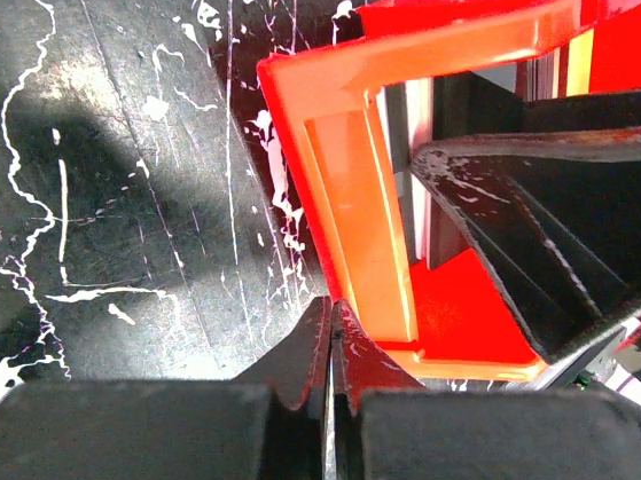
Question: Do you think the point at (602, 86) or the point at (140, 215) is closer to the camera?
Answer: the point at (140, 215)

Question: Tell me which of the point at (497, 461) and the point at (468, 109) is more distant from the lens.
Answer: the point at (468, 109)

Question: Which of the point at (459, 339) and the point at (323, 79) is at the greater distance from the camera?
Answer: the point at (459, 339)

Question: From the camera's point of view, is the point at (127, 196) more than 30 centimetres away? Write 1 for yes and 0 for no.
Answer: 0

